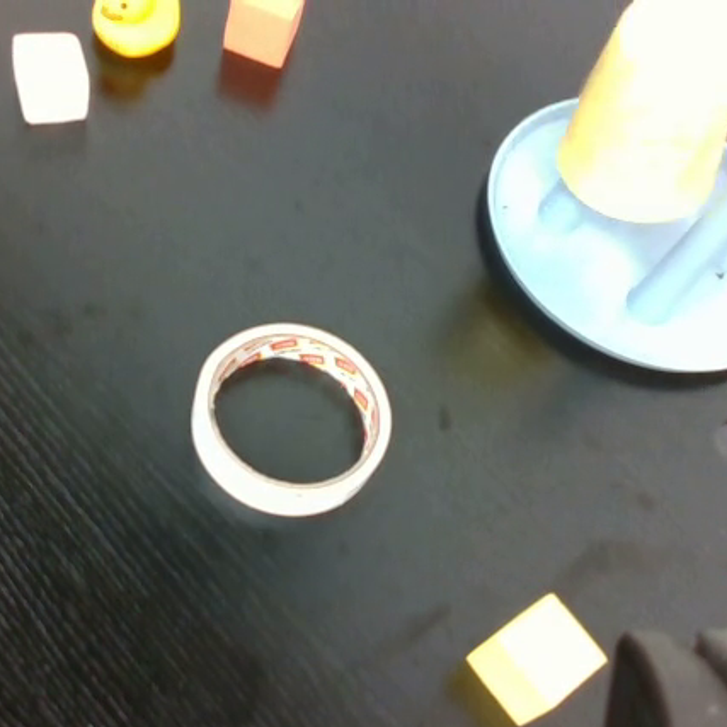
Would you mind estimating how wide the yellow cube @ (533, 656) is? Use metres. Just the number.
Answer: 0.047
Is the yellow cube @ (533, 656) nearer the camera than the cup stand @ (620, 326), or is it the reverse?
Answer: yellow cube
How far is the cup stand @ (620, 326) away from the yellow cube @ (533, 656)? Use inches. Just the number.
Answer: 8.8
